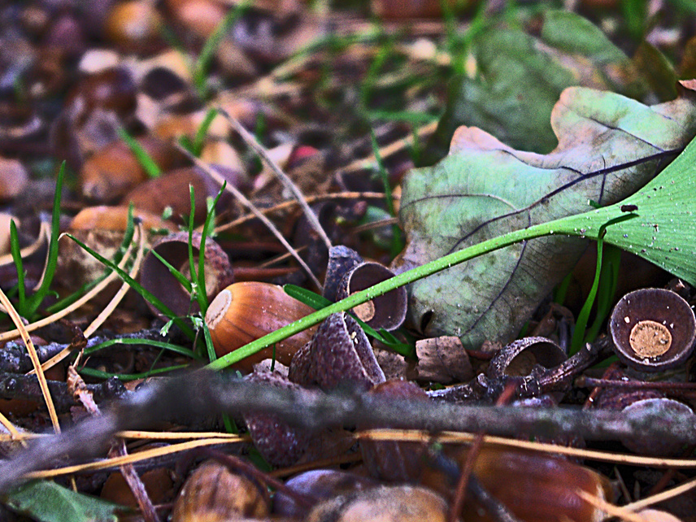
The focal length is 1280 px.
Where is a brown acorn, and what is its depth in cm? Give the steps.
Pixel: (532, 497)
Edge pixels: (424, 480), (605, 513)
Apparent span = √((605 - 424)² + (513 - 480)²) = 184 px
Real span ≈ 2.4 cm
Distance = focal length × real span / apparent span = 1280 × 2.4 / 184 = 16.7 cm
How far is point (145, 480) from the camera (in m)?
0.182
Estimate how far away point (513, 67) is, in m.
0.242
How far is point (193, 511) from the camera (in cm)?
16.7
